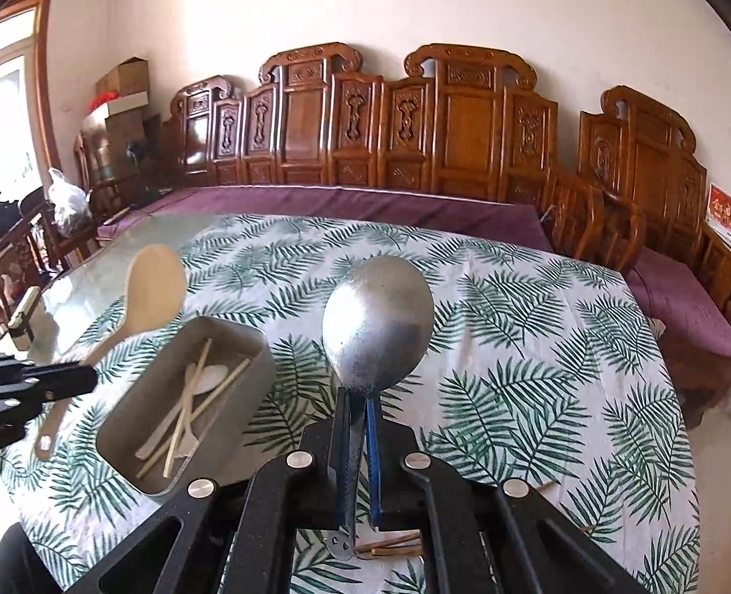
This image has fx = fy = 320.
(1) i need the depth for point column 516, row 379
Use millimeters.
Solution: Somewhere near 324 mm.
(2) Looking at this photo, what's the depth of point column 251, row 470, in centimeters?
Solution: Close to 24.4 cm.
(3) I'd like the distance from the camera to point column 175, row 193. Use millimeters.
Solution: Point column 175, row 193 sits about 1481 mm away.
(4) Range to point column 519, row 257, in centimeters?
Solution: Around 54.7 cm.
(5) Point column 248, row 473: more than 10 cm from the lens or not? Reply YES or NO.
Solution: YES.
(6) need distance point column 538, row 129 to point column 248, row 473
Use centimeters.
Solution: ~131.8 cm
